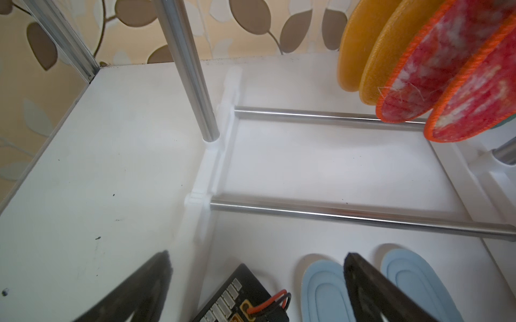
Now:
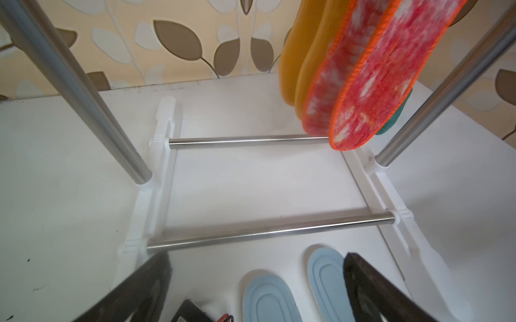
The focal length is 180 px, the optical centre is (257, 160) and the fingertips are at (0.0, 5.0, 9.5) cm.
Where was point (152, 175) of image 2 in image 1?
[219, 135]
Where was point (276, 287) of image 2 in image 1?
[340, 279]
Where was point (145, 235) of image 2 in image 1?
[209, 191]
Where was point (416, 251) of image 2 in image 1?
out of view
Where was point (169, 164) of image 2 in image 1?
[232, 129]
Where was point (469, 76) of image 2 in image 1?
out of view
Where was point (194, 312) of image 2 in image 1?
[249, 278]
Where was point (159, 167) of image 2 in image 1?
[225, 130]
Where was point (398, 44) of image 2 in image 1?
out of view
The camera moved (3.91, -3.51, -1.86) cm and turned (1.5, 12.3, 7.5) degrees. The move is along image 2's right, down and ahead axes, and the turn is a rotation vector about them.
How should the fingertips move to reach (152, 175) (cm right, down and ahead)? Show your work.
In image 1: (219, 135)
Lens distortion: small, but non-square pixels can throw off triangulation
Depth ≈ 25.1 cm
Right of the camera ≈ -14.7 cm
Down from the camera ≈ 1.9 cm
From the fingertips = (right, down, depth) - fingertips = (-14.7, 1.9, 25.1) - (0.0, 5.0, 9.5) = (-14.7, -3.1, 15.6) cm
Between the fingers? no
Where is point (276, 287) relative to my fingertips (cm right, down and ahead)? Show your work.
In image 1: (340, 279)
Lens distortion: small
Corrected for the turn = (340, 279) rotated by (-1.5, -12.3, -7.5) degrees = (312, 267)
Parallax in x = 312 - 276 = 36 px
Pixels from centre = 312 - 257 = 55 px
Depth = (focal length * move right - pixels from centre * move ahead) / parallax = (180 * 3.91 - 55 * (-1.86)) / 36 = (703.8 - (-102.3)) / 36 = 806.1 / 36 = 22.4 cm
Right of the camera ≈ 2.4 cm
Down from the camera ≈ 14.9 cm
From the fingertips = (right, down, depth) - fingertips = (2.4, 14.9, 22.4) - (0.0, 5.0, 9.5) = (2.4, 9.9, 12.9) cm
Between the fingers? no
